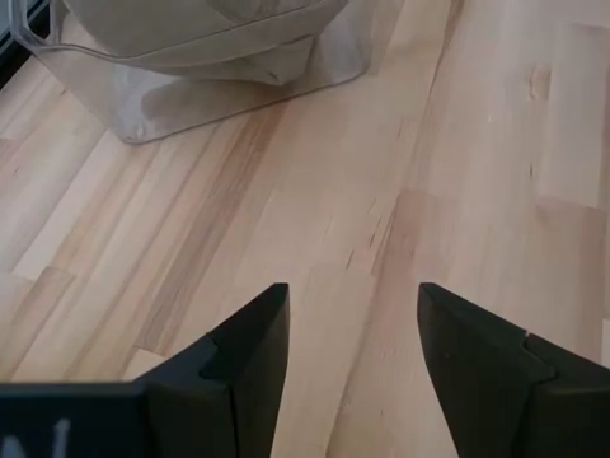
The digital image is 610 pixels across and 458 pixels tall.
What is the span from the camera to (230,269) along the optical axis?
28.6cm

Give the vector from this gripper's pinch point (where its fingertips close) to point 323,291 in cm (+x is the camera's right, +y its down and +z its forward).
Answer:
(-0.1, 2.1, 16.2)

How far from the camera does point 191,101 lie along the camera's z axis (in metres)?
0.362

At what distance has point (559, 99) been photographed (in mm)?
323

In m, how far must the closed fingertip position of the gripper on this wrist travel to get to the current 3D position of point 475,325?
0.037

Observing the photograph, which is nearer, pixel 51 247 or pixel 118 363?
pixel 118 363

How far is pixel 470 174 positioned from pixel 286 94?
0.166 metres

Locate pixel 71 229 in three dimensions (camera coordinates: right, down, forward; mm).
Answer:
(-177, 1, 316)

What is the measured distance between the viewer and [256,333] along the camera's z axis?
0.251 feet

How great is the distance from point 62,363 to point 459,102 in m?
0.347

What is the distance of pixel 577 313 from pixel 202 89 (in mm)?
334

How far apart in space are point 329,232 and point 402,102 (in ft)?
0.435

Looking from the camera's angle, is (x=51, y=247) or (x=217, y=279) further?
(x=51, y=247)

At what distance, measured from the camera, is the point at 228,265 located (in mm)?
288

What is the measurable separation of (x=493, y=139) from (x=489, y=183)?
4.2cm

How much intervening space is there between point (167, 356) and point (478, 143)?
27.0 cm

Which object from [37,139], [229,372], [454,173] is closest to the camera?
[229,372]

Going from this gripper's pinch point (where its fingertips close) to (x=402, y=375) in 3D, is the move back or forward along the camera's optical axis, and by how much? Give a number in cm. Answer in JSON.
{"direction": "forward", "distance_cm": 13.3}

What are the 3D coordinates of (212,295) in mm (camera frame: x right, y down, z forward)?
(-62, 45, 279)

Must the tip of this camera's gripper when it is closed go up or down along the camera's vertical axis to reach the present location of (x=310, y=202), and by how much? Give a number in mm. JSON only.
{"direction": "up", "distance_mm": 39}

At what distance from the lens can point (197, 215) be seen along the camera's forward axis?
310 millimetres

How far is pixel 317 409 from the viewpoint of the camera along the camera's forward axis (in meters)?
0.239

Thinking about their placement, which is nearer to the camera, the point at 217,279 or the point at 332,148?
the point at 217,279

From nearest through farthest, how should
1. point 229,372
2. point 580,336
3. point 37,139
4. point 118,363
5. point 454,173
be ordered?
point 229,372 < point 580,336 < point 118,363 < point 454,173 < point 37,139

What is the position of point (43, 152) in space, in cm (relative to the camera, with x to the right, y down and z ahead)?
(-22.2, -6.5, 35.6)

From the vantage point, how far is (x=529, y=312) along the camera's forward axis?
0.250 meters

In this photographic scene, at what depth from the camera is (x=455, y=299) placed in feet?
0.300
